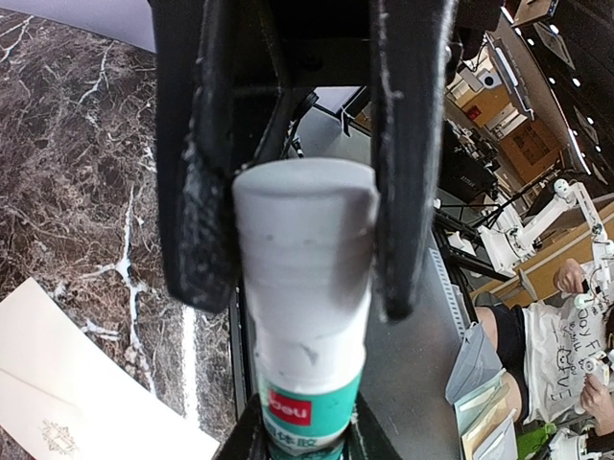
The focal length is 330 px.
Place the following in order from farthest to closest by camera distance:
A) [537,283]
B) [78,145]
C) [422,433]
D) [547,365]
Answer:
[537,283]
[547,365]
[422,433]
[78,145]

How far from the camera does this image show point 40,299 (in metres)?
0.21

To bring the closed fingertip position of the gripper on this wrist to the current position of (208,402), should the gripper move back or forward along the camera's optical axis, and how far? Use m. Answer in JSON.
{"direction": "forward", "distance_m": 0.167}

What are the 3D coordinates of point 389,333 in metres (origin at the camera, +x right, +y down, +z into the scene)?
(0.131, 0.145, 0.447)

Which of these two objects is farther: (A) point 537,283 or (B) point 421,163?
(A) point 537,283

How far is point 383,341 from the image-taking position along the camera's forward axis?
43.0cm

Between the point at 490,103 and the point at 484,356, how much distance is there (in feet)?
16.70

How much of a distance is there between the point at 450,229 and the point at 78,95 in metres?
0.83

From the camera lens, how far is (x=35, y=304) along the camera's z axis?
209 millimetres

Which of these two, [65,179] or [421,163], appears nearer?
[421,163]

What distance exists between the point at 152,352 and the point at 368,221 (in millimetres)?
273

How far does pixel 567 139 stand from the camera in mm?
4113

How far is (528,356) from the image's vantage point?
2.432 feet

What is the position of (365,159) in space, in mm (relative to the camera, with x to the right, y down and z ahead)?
(148, -161, 714)

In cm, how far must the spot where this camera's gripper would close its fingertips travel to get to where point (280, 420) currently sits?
3.3

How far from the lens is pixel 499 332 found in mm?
781

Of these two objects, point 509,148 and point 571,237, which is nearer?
point 571,237

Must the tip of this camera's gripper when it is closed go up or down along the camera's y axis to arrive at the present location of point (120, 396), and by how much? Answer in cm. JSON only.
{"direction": "down", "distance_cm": 7.8}

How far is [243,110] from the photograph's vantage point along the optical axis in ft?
0.26

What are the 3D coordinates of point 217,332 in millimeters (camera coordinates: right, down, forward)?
(-79, 97, 304)

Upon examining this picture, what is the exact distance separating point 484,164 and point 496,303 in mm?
2468

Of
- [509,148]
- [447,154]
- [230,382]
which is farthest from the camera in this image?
[509,148]

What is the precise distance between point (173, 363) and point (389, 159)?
28.5cm

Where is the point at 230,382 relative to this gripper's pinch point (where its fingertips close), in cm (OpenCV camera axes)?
(-6.6, 8.7, 19.0)

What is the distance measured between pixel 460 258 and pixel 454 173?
9.692ft

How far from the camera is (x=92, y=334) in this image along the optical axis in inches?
9.07

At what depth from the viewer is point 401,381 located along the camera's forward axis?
40.7cm
